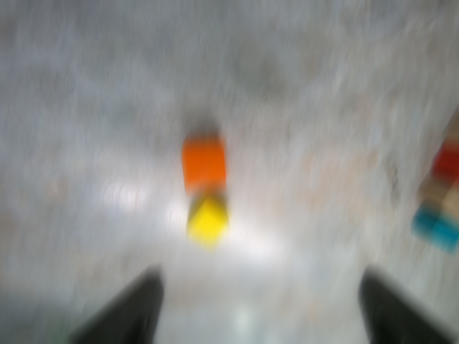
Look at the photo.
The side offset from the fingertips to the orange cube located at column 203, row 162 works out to 3.9 cm left.
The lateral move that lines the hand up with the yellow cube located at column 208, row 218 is 4.0 cm left.
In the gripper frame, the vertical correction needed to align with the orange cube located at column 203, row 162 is 2.5 cm up.
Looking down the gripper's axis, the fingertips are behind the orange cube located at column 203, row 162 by 6.7 cm.
